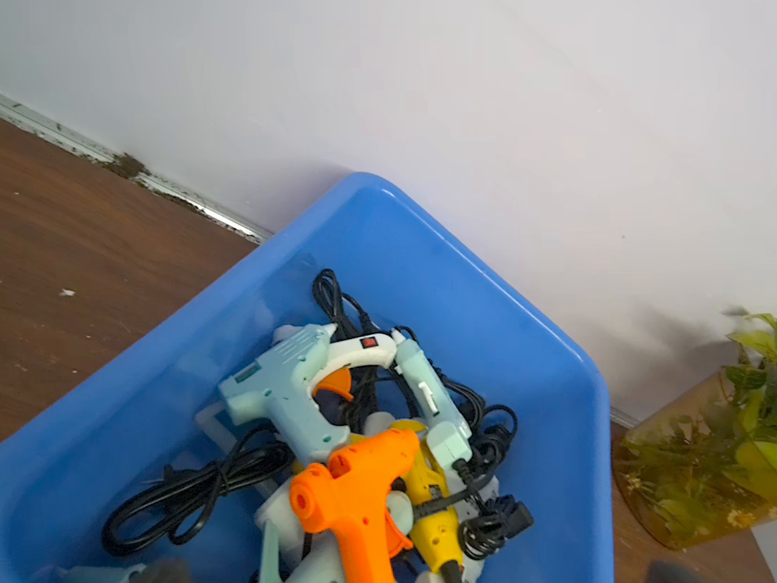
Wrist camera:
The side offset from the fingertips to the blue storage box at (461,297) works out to 2.2 inches right.
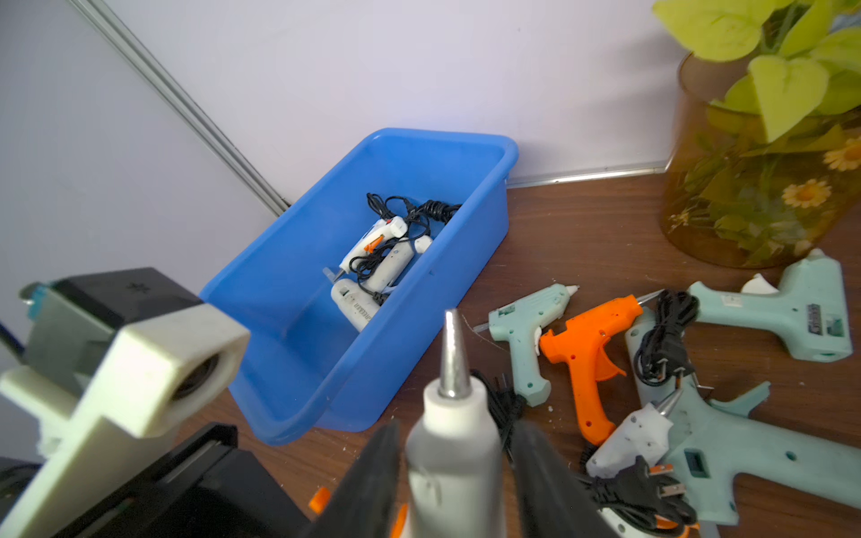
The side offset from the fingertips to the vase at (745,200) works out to 10.3 inches right.
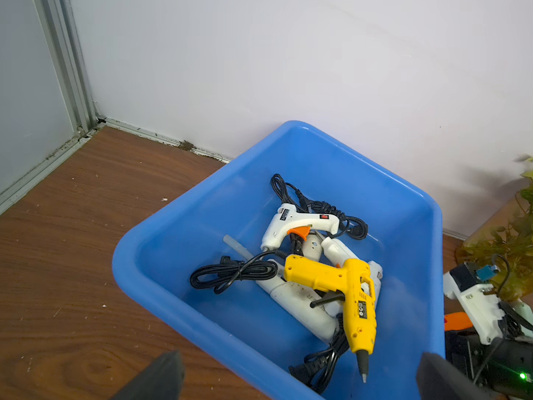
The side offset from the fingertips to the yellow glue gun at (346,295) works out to 2.4 inches right.
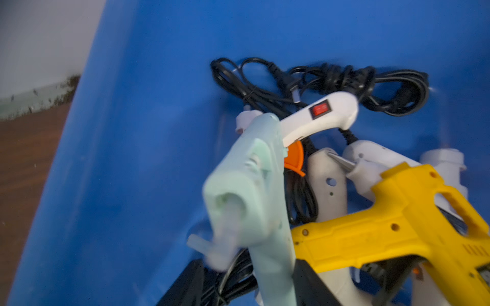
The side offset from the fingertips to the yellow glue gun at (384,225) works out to 3.7 inches right.
